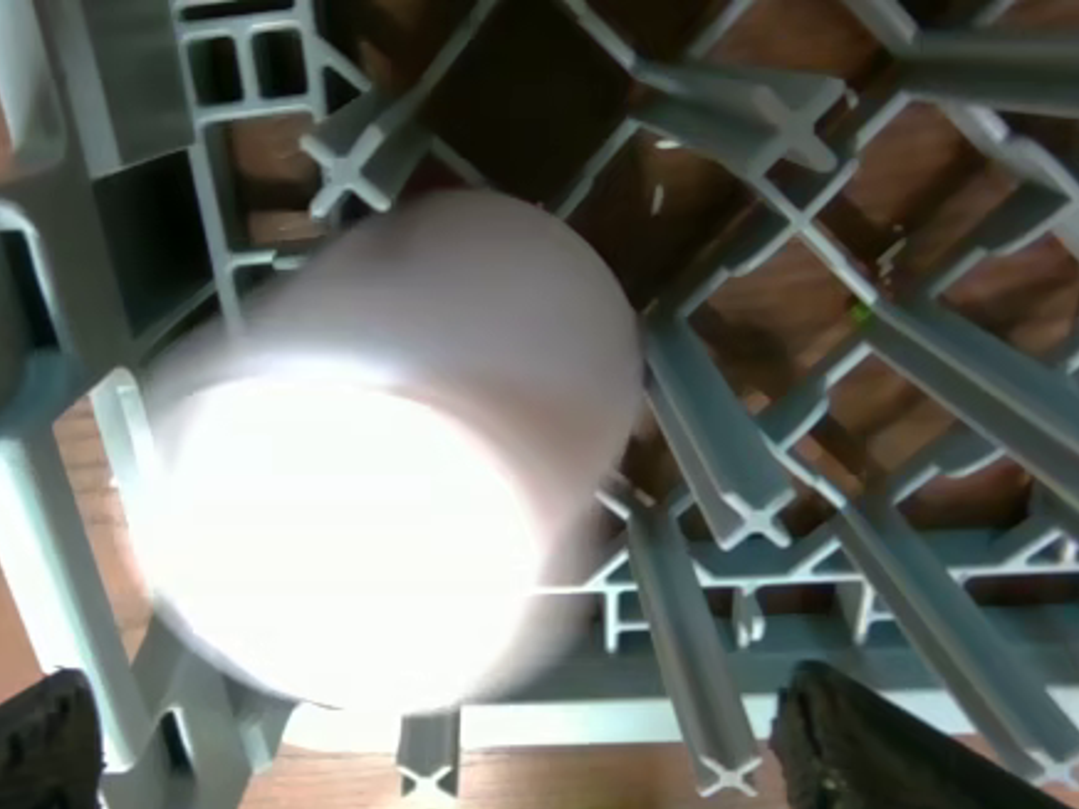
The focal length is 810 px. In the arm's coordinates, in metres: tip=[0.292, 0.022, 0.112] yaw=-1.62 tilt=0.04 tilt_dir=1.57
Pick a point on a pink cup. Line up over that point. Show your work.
Pink cup: at (379, 471)
Where the gripper would land: (429, 628)
Offset right in the picture ≈ -0.007 m
Offset up in the picture ≈ 0.024 m
Picture right, in the arm's axes = (cos(yaw), sin(yaw)) = (cos(-1.62), sin(-1.62)) = (-0.049, -0.999)
Picture up, in the arm's axes = (-sin(yaw), cos(yaw)) = (0.999, -0.049)
Move = offset right * picture right + offset up * picture up = -0.007 * (-0.049, -0.999) + 0.024 * (0.999, -0.049) = (0.024, 0.006) m
New position = tip + move = (0.292, 0.022) + (0.024, 0.006) = (0.316, 0.028) m
Length of the move = sqrt(0.024^2 + 0.006^2) = 0.025 m
Lined up before the move (within 0.02 m)? 0.025 >= 0.02, so no
